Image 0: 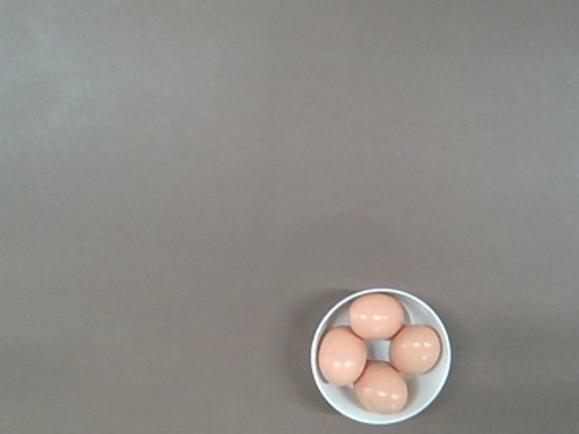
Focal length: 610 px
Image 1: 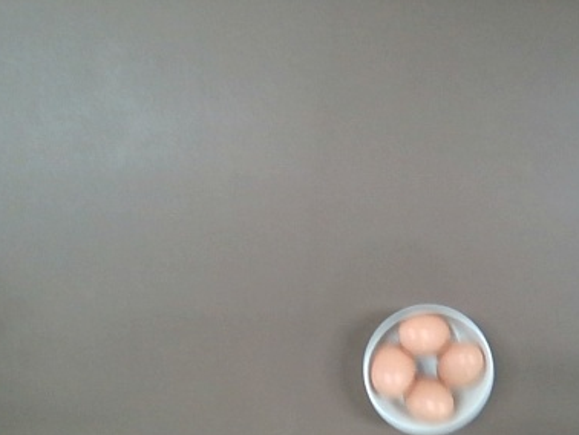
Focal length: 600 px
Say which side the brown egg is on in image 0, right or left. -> right
